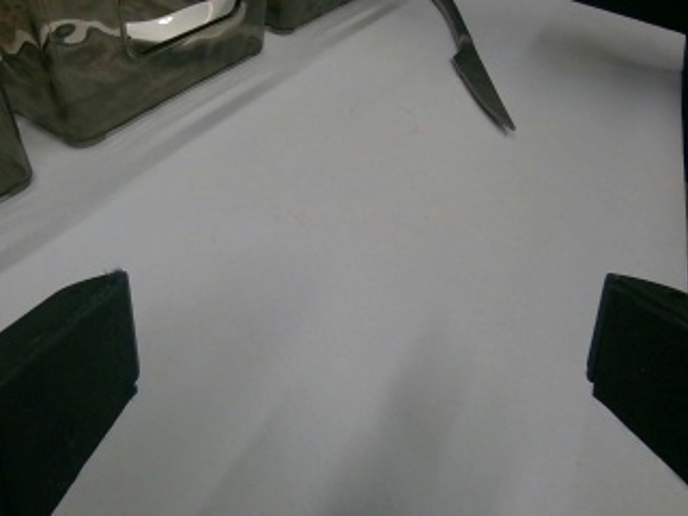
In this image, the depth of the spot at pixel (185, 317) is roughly 0.16 meters.
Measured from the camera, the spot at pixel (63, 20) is 0.17 meters away.
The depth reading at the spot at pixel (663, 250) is 0.24 meters.
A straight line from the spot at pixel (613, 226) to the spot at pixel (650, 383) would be 0.19 meters long.
